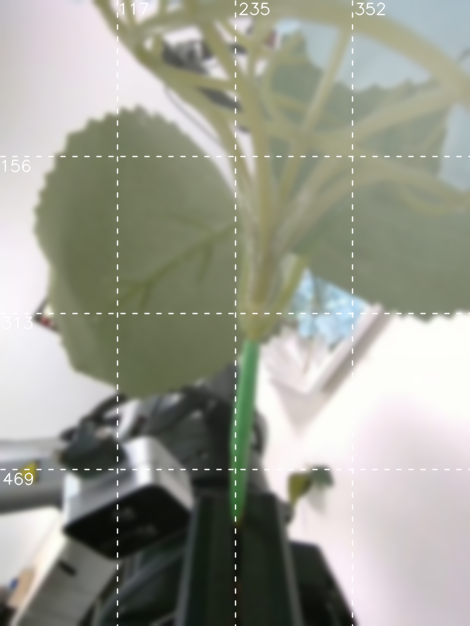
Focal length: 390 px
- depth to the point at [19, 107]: 6 feet.
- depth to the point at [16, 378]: 8 feet.
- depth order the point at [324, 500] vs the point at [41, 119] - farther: The point at [41, 119].
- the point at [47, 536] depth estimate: 10 feet.
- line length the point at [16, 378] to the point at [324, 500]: 8 feet.
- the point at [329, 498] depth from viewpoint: 2 feet.
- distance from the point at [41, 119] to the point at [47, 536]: 10 feet.
